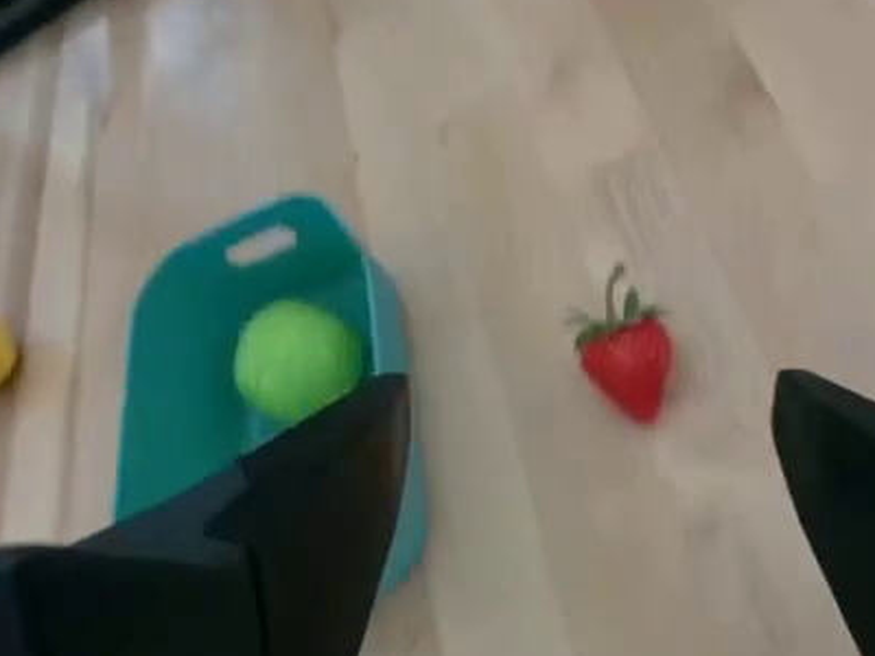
Say left or right: where is the gripper relative to the small red strawberry @ (x=622, y=342) in the picture?
Answer:
Left
Would moving the gripper ahead by 75 mm leave its fingertips short of the small red strawberry @ (x=622, y=342)? Yes or no?
Answer:
Yes
